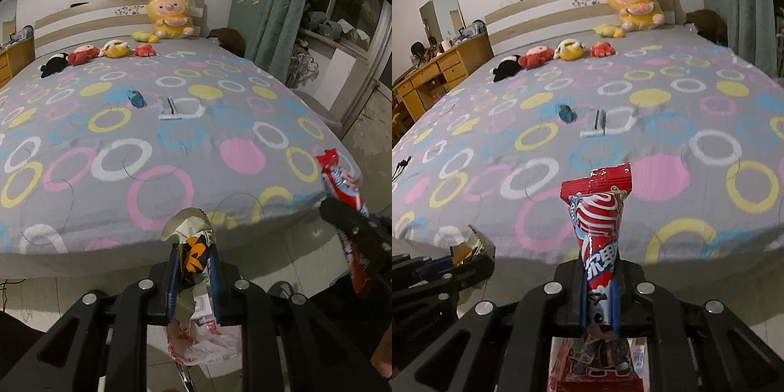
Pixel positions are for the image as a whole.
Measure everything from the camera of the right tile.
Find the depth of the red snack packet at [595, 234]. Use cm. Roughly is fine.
10 cm.

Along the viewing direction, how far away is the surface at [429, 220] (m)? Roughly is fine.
0.38 m.

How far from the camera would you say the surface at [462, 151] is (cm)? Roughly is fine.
54 cm.

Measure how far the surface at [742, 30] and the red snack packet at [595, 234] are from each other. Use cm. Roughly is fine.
142 cm.

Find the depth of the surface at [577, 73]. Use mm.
764 mm.

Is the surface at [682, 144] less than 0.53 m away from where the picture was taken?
Yes.

